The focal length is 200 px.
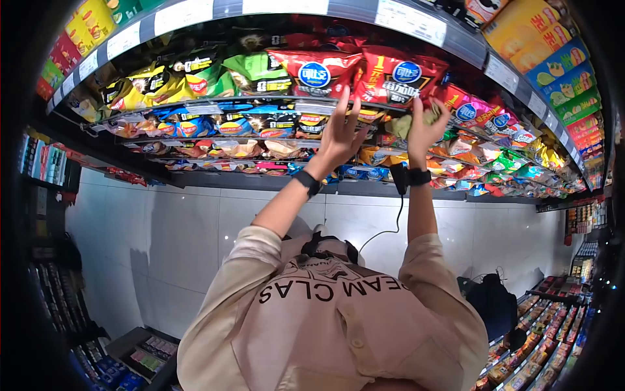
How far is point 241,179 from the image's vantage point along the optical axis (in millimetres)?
1218

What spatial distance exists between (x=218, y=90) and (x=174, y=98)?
0.447 feet

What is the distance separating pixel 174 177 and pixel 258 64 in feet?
4.126

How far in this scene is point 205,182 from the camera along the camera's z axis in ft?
4.073

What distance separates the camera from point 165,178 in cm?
110.8

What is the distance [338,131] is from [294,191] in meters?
0.142

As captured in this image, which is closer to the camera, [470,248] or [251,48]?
[251,48]

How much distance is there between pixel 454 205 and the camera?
1561 mm

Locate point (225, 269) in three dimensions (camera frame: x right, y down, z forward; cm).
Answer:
(-14.2, 11.6, 24.8)

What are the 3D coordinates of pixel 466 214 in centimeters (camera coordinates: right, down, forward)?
(145.8, 25.4, 164.8)

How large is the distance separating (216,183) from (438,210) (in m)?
1.818

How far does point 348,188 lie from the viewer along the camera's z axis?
1342mm

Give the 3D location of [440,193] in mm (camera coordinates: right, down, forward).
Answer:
(927, 31, 1392)

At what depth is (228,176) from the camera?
121.4cm

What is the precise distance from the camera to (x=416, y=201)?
394 millimetres

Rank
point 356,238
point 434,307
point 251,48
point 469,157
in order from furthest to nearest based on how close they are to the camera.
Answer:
point 356,238
point 469,157
point 251,48
point 434,307

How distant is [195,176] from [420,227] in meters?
1.371

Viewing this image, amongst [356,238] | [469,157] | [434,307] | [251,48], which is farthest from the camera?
[356,238]

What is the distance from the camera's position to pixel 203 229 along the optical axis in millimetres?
1402

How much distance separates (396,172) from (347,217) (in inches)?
43.31

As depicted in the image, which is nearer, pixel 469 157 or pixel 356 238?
pixel 469 157

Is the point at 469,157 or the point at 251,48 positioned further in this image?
the point at 469,157

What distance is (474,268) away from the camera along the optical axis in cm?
155.3
